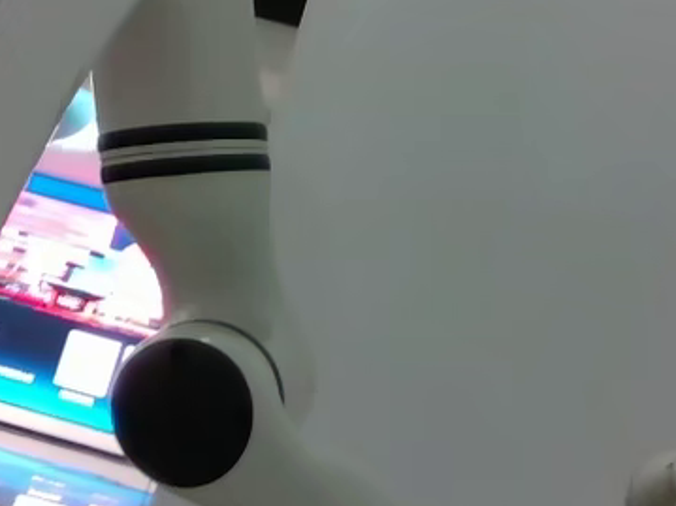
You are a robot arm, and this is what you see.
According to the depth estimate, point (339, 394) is 31.4 in from the camera.
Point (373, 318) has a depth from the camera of 31.6 in.
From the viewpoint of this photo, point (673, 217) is 30.6 in away.
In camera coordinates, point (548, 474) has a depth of 30.1 in.
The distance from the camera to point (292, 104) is 32.9 in.
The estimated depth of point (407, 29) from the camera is 32.7 in.
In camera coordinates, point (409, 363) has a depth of 31.2 in.
